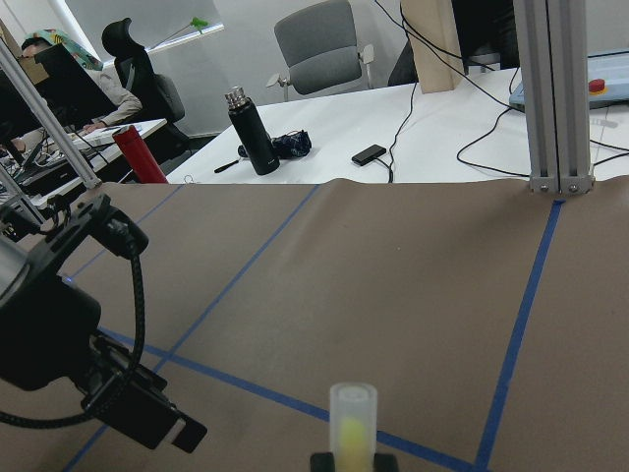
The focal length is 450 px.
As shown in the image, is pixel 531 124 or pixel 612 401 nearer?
pixel 612 401

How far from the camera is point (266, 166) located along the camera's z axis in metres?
1.03

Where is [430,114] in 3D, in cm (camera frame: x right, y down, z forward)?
(26.4, -27.2, 102.9)

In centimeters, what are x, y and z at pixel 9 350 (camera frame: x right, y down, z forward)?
(-17.2, 6.6, 25.5)

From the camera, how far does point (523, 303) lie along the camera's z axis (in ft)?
1.35

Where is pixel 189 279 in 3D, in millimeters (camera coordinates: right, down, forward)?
(-162, 59, 585)

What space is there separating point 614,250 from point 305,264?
12.55 inches

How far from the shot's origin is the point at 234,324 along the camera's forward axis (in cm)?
49.5

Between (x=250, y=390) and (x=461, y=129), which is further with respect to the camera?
(x=461, y=129)

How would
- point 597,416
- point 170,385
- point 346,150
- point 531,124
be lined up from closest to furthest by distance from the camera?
point 597,416, point 170,385, point 531,124, point 346,150

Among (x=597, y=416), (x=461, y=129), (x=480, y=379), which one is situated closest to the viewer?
(x=597, y=416)

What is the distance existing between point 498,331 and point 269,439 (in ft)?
0.70

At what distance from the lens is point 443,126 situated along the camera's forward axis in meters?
0.96

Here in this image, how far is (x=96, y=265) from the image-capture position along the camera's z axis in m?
0.68

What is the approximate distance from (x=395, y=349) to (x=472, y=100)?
79.1cm

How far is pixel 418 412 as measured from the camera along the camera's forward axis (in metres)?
0.35

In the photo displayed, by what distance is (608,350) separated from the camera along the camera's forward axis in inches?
13.87

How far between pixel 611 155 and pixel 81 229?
76.9 cm

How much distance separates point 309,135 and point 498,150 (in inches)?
18.55

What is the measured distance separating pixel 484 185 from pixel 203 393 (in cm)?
40.7

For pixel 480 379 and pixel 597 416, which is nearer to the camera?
pixel 597 416

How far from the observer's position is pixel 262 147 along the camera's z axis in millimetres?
1029

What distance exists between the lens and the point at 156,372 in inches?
18.47
